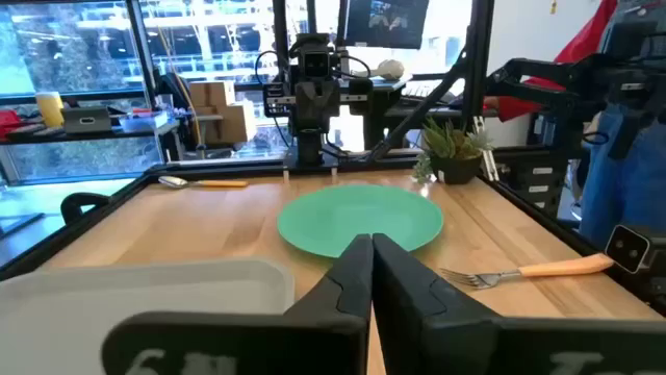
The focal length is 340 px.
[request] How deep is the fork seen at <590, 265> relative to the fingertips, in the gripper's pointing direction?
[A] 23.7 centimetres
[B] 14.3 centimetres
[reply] A
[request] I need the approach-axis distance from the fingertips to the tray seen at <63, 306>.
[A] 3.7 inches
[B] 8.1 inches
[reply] B
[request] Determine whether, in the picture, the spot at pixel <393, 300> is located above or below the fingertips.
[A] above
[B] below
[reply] B
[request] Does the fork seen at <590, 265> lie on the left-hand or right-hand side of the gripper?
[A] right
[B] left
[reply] A
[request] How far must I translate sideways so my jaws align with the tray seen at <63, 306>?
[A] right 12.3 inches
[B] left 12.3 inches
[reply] B
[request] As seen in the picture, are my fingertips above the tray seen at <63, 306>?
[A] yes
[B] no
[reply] A
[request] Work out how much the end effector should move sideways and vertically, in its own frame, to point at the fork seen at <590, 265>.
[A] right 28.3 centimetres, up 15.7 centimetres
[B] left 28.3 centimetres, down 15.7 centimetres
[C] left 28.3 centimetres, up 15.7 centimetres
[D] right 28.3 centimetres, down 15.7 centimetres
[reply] D
